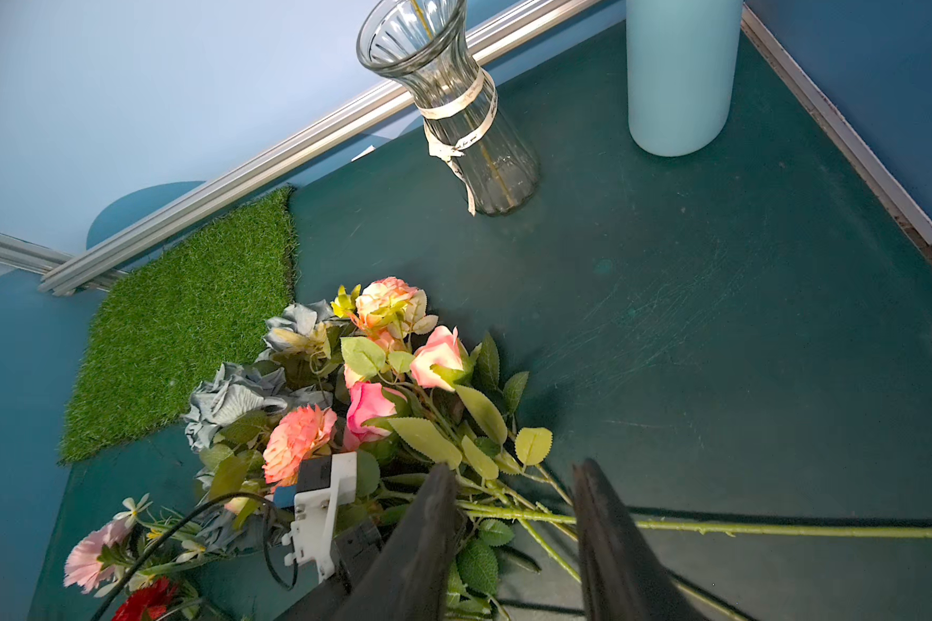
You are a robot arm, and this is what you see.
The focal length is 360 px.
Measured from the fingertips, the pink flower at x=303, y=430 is 300 millimetres away.
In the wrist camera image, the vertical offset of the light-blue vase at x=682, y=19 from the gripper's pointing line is 136 millimetres up.
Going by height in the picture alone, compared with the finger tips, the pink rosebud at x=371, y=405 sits higher.
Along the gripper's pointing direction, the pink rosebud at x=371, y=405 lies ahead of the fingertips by 197 millimetres.
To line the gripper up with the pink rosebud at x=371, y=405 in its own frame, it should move 137 millimetres left and 161 millimetres down.
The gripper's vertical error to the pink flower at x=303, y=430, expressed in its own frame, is 162 millimetres down.
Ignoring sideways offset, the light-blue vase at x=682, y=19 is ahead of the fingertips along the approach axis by 261 millimetres.
